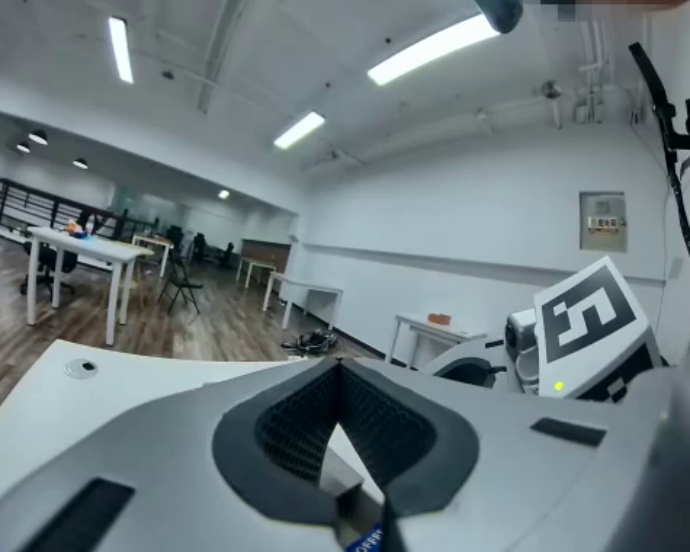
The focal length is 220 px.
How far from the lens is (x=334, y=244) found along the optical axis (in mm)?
3890

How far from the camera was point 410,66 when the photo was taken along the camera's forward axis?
127.0 cm

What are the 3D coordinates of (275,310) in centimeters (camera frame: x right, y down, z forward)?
(-128.0, 64.7, 396.9)

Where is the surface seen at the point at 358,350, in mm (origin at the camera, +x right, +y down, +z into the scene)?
(183, 1043, 3023)

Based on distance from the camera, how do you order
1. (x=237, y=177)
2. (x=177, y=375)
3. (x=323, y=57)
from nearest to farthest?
(x=177, y=375), (x=323, y=57), (x=237, y=177)

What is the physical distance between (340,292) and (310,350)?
4.260ft

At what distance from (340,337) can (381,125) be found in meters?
3.242

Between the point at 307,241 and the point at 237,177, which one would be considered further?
the point at 307,241

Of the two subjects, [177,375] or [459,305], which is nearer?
[177,375]

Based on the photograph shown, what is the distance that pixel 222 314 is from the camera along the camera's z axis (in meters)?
2.885

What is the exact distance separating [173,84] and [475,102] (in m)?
4.594

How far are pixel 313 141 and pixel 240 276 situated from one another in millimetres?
4142

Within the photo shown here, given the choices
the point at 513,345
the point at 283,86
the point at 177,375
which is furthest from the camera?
the point at 283,86

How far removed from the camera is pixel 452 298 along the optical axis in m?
2.371

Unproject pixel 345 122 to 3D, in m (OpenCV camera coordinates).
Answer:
(0.014, -2.271, 2.812)

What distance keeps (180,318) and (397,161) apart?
3.626 meters

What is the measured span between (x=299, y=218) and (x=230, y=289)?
218.8 centimetres

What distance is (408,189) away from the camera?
2.853 metres

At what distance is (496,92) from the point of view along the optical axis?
61.68 inches

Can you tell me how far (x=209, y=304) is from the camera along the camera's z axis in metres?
3.087

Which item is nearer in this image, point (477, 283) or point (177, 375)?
point (177, 375)

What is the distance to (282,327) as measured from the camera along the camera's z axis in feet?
10.315

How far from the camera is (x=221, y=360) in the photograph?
1739 mm
